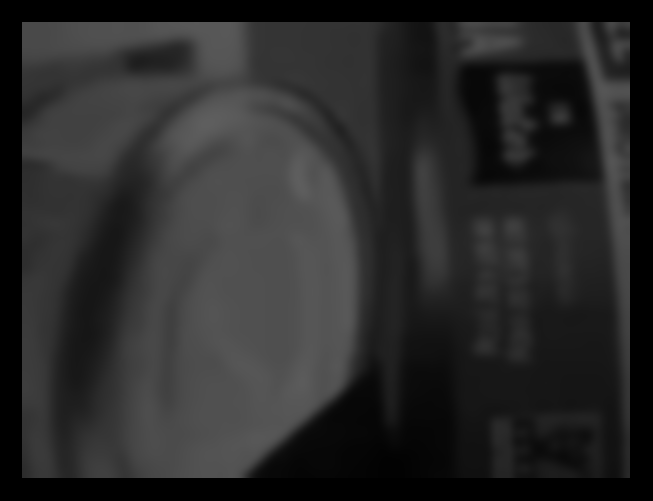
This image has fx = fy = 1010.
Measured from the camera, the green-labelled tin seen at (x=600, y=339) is 0.08 metres away.
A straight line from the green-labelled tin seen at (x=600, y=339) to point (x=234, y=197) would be 0.09 metres long.
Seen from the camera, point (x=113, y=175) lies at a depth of 0.15 metres.
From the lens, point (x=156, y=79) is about 0.17 metres away.
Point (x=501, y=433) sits 0.08 metres from the camera.
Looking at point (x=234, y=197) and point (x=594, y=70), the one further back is point (x=234, y=197).
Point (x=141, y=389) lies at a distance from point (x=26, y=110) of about 0.05 metres.
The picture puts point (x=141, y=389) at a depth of 0.15 metres.
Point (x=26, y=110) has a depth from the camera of 0.17 metres.
